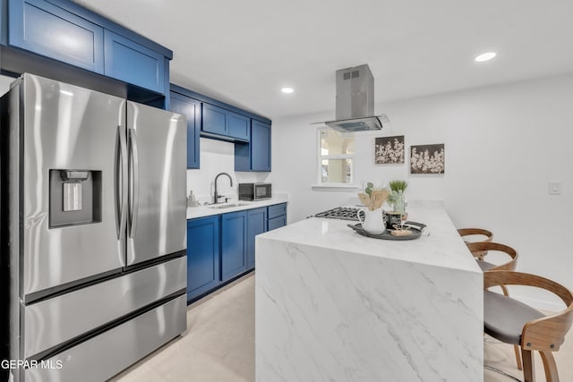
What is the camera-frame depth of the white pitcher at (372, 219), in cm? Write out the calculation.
Edges: (359, 220), (384, 220)
Actual span across the line of sight ≈ 14.9 cm
Apparent span = 384 - 359 = 25 px
Focal length ≈ 250 px
Distance = focal length * actual span / apparent span = 250 * 14.9 / 25 = 149.0 cm
